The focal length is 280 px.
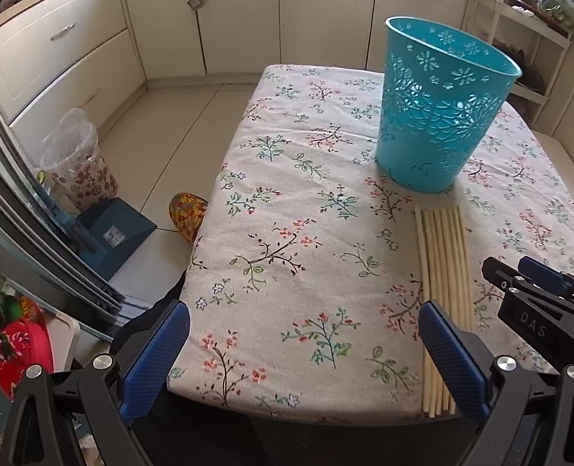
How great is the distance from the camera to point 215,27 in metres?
0.96

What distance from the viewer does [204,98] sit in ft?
3.85

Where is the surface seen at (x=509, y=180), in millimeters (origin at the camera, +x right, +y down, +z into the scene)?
(294, -67, 286)

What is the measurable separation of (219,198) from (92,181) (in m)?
0.73

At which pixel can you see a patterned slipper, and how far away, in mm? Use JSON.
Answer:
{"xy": [187, 213], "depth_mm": 698}

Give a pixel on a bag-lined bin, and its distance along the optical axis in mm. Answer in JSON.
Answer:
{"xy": [78, 168], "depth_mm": 662}

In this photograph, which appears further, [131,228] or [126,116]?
[126,116]

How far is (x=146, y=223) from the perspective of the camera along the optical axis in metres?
0.78

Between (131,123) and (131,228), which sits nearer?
(131,228)

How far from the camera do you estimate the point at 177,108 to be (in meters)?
1.15

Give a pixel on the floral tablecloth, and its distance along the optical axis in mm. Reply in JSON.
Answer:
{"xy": [304, 218], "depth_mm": 260}

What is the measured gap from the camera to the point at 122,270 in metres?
0.71

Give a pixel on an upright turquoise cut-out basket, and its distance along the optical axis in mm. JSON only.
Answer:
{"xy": [438, 107], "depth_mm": 189}

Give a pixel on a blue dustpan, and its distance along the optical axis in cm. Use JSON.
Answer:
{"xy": [115, 236], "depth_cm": 75.9}

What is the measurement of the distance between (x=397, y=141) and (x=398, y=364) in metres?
0.20

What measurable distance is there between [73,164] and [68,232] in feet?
0.90

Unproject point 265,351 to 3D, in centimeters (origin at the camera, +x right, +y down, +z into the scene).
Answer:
(-1.6, 8.5, 19.2)

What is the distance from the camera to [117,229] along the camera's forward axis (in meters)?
0.77

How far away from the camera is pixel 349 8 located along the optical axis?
31.97 inches

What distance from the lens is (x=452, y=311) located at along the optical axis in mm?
199

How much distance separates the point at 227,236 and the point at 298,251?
63 mm
